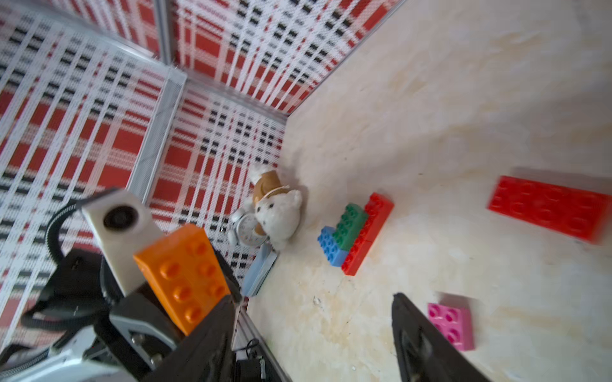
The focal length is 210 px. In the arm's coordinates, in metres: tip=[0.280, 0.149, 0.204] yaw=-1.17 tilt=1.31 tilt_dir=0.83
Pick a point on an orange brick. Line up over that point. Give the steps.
Orange brick: pixel (184, 265)
Spot straight below the gripper: (505, 329)
Error right in the image ≈ -0.047 m
Error up in the image ≈ 0.021 m
Image right, in the arm's axes = (cos(yaw), sin(yaw)) = (cos(-1.17), sin(-1.17)) = (0.390, -0.921)
Image up, in the arm's axes = (-sin(yaw), cos(yaw)) = (0.921, 0.390)
Move = error right × image right + error up × image up = -0.047 × (0.390, -0.921) + 0.021 × (0.921, 0.390) = (0.001, 0.051) m
Goal = tip + move = (0.280, 0.149) + (0.001, 0.051) = (0.281, 0.200) m
Length of the move = √(0.001² + 0.051²) = 0.051 m
Lined up to begin with (within 0.02 m)? 0.051 ≥ 0.02, so no
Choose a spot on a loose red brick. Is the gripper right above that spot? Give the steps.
Loose red brick: pixel (550, 206)
Spot straight below the gripper: (505, 329)
Error right in the image ≈ 0.069 m
Error up in the image ≈ 0.072 m
Image right, in the arm's axes = (cos(yaw), sin(yaw)) = (cos(-1.17), sin(-1.17)) = (0.390, -0.921)
Image up, in the arm's axes = (-sin(yaw), cos(yaw)) = (0.921, 0.390)
Move = error right × image right + error up × image up = 0.069 × (0.390, -0.921) + 0.072 × (0.921, 0.390) = (0.093, -0.035) m
Goal = tip + move = (0.280, 0.149) + (0.093, -0.035) = (0.373, 0.114) m
Length of the move = √(0.093² + (-0.035)²) = 0.099 m
Lined up (within 0.02 m)? 0.099 ≥ 0.02, so no
